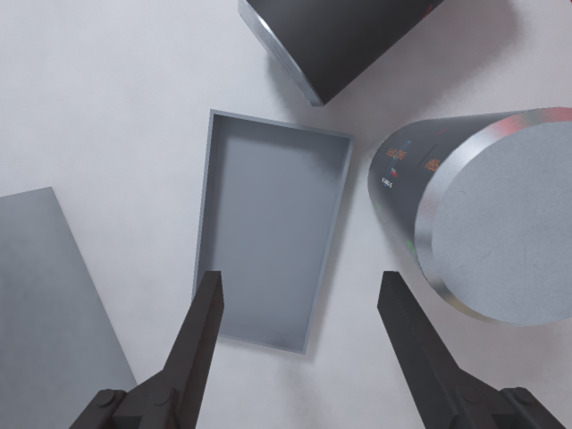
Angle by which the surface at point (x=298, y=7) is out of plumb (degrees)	86 deg
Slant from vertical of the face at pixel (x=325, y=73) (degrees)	44 deg
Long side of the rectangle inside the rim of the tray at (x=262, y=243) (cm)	15 centimetres
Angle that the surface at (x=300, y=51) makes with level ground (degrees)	20 deg
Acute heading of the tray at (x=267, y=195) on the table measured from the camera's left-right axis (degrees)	80 deg
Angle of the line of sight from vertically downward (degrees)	16 deg
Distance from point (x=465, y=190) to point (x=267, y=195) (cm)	14 centimetres
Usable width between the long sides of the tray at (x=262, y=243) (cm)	8 centimetres
